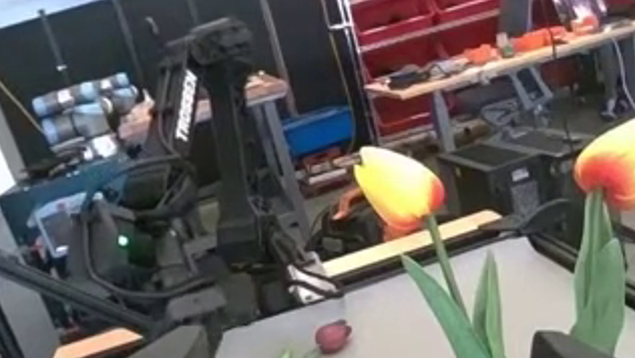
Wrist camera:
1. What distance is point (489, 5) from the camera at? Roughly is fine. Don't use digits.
Four hundred twenty-nine centimetres.
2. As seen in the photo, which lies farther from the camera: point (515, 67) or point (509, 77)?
Point (509, 77).
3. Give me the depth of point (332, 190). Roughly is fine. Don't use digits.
Four hundred twenty-five centimetres.
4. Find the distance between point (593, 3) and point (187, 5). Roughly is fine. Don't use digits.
Two hundred fifty-two centimetres.
